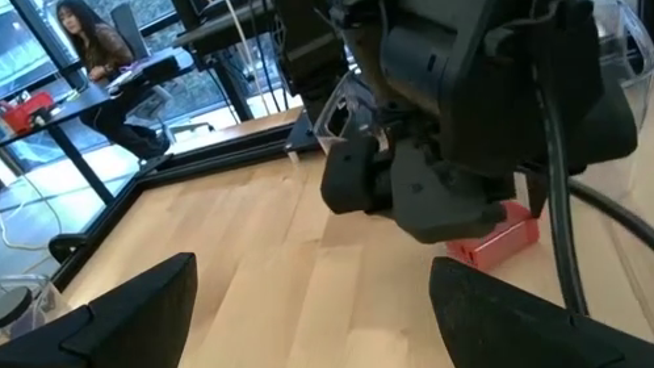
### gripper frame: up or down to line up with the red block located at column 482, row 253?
In the end effector's frame, pointing straight at the red block located at column 482, row 253 requires the gripper to move down.

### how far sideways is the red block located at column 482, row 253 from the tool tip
For the red block located at column 482, row 253: 14.5 centimetres right.

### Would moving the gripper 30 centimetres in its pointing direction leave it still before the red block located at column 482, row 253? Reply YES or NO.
NO

